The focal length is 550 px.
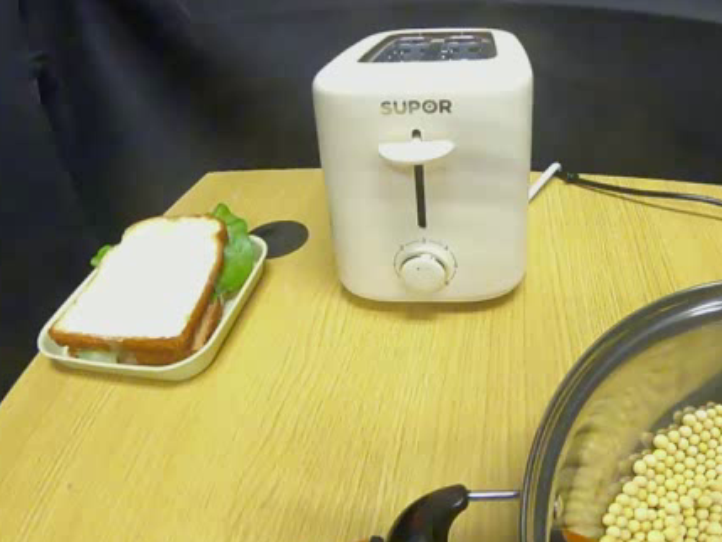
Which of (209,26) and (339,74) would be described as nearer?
(339,74)

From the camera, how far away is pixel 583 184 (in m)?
0.44

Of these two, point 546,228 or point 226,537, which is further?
point 546,228

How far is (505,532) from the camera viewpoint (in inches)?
7.32

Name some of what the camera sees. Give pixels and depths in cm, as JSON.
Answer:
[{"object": "toaster", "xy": [421, 162], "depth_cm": 24.7}, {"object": "bench", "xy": [219, 441], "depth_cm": 24.8}]

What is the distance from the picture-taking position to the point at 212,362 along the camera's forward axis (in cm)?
29.9

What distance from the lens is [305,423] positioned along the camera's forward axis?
25.3 centimetres

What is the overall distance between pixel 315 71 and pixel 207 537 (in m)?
0.48

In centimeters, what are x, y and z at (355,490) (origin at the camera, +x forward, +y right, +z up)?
(21.6, -0.6, -10.7)

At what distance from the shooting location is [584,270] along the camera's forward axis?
0.33 m

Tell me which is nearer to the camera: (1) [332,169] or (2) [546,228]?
(1) [332,169]

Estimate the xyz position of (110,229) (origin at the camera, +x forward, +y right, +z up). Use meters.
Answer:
(0.606, -0.309, 0.062)

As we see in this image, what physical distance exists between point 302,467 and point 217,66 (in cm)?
47.4

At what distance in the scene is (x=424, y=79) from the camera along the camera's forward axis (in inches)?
9.56

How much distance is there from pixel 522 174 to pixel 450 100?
6.1 centimetres

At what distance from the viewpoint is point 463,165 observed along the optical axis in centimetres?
25.5

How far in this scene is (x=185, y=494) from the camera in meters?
0.22

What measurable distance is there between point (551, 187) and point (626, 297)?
0.571 ft
